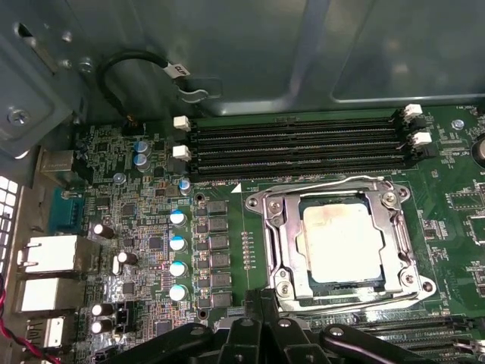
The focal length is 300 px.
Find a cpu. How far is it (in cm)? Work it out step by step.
Pixel: (341, 243)
Opposite edges: (297, 245), (382, 240)
Apparent size = sqrt((382 - 297)**2 + (245 - 240)**2) = 85 px
Actual size ~ 4.9 cm
Distance = focal length * actual size / apparent size = 300 * 4.9 / 85 = 17.3 cm
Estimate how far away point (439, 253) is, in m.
0.176
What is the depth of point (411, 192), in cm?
18.9
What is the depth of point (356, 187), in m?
0.186
